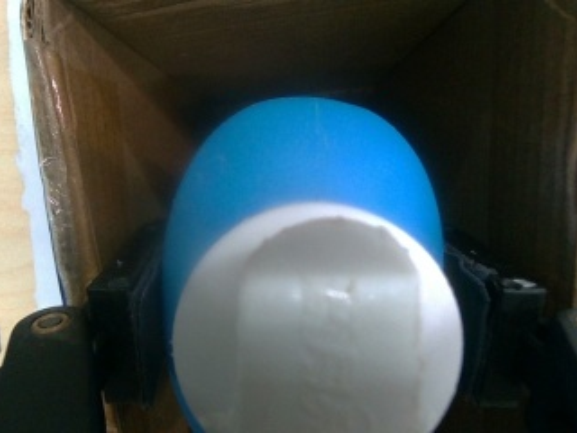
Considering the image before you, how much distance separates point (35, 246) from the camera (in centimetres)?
25.1

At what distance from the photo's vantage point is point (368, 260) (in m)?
0.06

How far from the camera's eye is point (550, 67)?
82mm

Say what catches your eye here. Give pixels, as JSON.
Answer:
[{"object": "blue ball", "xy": [305, 193]}]

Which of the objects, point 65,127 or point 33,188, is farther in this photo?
point 33,188

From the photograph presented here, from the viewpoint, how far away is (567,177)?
0.08m

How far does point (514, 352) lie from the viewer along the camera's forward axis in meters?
0.07

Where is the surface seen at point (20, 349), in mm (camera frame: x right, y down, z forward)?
(-43, 21, 59)

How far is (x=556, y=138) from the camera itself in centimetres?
8.2

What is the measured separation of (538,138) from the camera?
0.281ft

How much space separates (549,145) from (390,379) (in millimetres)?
60

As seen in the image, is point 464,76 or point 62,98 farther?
point 464,76

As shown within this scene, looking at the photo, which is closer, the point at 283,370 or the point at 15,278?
the point at 283,370

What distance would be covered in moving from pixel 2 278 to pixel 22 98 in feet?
0.41

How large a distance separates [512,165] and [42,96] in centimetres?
9.1

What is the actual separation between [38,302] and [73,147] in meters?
0.24

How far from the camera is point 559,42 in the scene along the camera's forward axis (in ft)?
0.26

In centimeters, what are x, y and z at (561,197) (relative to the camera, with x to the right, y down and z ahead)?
(5.4, -0.4, 8.1)
